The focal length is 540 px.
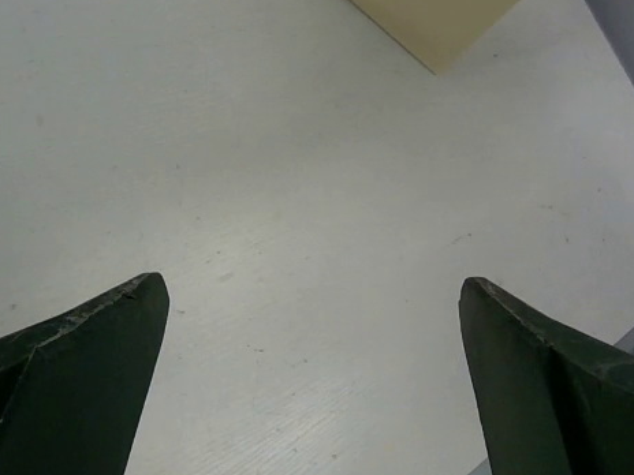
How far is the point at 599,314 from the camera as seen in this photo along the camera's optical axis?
1.610 ft

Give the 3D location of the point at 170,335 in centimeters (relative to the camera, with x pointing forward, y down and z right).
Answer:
(33.8, 6.1, -9.1)

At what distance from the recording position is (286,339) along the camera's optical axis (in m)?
0.367

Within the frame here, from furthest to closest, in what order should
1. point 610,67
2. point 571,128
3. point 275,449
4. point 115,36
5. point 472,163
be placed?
point 610,67, point 571,128, point 472,163, point 115,36, point 275,449

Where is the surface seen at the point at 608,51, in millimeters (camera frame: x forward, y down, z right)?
(608, -218, 340)

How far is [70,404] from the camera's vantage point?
0.099 meters

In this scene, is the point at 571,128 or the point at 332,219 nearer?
the point at 332,219

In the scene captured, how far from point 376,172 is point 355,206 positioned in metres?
0.037

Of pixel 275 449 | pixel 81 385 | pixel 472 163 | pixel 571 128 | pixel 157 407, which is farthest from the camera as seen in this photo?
pixel 571 128

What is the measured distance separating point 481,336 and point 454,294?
315 millimetres

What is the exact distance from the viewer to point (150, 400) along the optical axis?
324 millimetres

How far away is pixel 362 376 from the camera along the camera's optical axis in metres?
0.383

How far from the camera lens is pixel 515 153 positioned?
0.502 meters

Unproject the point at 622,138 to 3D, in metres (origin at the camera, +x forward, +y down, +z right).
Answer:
(0.574, -0.109, 0.336)

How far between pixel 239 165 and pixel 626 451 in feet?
1.128

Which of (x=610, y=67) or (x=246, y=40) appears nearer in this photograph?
(x=246, y=40)

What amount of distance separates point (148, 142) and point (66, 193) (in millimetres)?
63

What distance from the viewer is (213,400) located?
0.338m

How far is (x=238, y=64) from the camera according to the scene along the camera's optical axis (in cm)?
40.8

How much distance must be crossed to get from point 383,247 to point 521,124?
213 millimetres

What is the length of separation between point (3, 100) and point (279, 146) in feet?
0.596

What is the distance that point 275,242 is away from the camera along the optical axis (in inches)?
15.06

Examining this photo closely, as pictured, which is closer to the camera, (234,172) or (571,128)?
(234,172)
